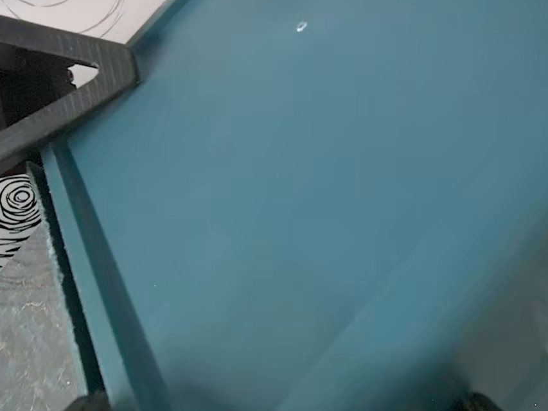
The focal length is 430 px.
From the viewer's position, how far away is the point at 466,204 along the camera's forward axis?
77 mm

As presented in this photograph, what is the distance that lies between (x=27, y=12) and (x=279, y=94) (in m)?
0.602

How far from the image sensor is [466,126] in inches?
3.64

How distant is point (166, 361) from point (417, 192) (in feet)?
0.232

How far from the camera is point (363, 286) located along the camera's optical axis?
9.1 centimetres

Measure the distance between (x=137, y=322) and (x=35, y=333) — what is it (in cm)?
48.7

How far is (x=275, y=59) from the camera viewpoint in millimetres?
141

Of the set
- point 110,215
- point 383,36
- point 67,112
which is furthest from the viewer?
point 67,112

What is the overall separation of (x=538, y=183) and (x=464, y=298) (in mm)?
23

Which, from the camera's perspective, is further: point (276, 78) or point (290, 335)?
point (276, 78)

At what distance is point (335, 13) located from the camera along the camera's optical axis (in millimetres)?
135

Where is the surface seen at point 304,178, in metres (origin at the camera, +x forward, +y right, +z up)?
(0.112, 0.008, 0.007)

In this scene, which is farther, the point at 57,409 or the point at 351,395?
the point at 57,409

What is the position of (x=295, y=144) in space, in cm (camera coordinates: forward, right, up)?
(11.8, 0.6, 1.6)

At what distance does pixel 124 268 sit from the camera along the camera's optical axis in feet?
0.429

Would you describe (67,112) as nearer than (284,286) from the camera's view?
No

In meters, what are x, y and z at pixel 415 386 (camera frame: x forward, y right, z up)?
(0.073, 0.023, -0.028)

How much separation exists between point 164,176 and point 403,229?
8.3 cm

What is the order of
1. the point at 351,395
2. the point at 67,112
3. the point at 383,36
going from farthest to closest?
1. the point at 67,112
2. the point at 383,36
3. the point at 351,395

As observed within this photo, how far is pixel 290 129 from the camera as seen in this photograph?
0.122m

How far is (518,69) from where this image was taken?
0.298ft

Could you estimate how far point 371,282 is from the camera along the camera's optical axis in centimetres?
9.1

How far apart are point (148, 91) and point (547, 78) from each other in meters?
0.140
